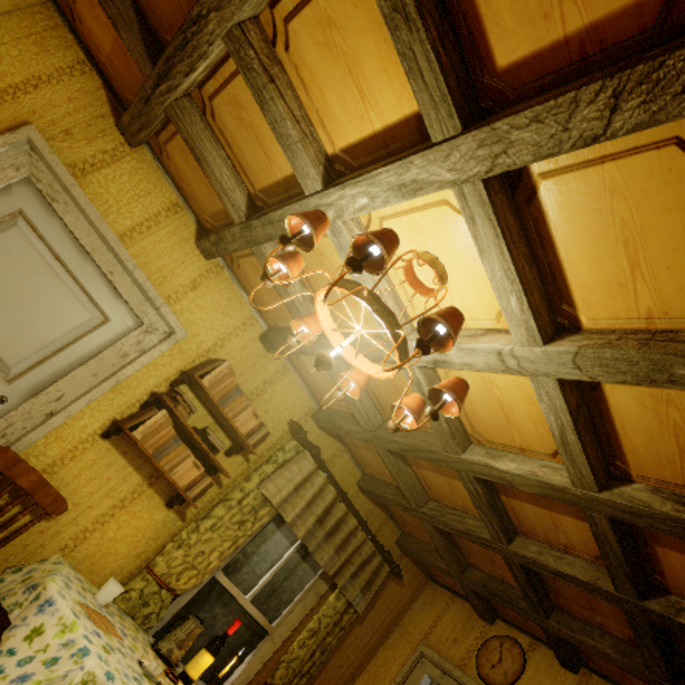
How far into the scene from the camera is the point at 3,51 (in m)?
3.14

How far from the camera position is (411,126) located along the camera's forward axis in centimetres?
188

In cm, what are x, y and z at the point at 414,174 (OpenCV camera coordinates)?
(27, -61, 184)

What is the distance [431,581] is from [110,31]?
5367 mm

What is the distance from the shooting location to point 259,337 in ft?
13.2

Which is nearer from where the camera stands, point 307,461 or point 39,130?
point 39,130

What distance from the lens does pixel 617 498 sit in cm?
210

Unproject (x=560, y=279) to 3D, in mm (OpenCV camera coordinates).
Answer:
(812, -229, 1794)

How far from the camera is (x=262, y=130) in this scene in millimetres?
2564

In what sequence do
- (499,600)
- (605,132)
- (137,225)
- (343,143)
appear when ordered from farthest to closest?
(499,600), (137,225), (343,143), (605,132)

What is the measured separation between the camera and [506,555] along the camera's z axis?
3.26 metres

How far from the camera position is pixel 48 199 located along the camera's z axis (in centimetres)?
326

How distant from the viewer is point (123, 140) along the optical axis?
3493 millimetres

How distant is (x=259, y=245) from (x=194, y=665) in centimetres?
270

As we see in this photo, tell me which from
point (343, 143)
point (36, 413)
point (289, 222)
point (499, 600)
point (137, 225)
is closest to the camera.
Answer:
point (289, 222)

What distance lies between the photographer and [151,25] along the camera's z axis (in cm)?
271

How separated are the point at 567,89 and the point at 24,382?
11.0 feet

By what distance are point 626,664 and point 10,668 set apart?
343 centimetres

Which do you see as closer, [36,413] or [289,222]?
[289,222]

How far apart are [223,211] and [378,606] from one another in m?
3.94

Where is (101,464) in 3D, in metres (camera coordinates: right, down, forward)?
(-1.60, 0.83, 3.43)

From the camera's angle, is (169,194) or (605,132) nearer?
(605,132)

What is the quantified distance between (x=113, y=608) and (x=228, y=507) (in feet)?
3.06
